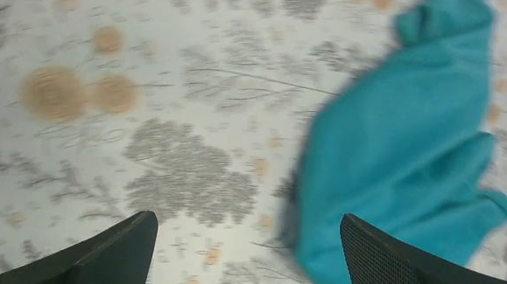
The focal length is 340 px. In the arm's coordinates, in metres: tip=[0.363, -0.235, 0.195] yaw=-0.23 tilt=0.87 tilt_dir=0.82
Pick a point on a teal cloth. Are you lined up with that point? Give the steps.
Teal cloth: at (398, 152)
Where the gripper would land if lowered straight down: (150, 175)
Error right in the image: about 0.239 m
Error up in the image: about 0.016 m
Image right, in the arm's axes = (cos(yaw), sin(yaw)) = (cos(-0.23), sin(-0.23)) = (0.974, -0.228)
Image up, in the arm's axes = (-sin(yaw), cos(yaw)) = (0.228, 0.974)
Move = error right * image right + error up * image up = 0.239 * (0.974, -0.228) + 0.016 * (0.228, 0.974) = (0.236, -0.039) m
Target = tip + move = (0.363, -0.235) + (0.236, -0.039) = (0.599, -0.274) m
Length of the move = sqrt(0.236^2 + (-0.039)^2) = 0.239 m
Lined up (within 0.02 m)? 0.239 >= 0.02, so no
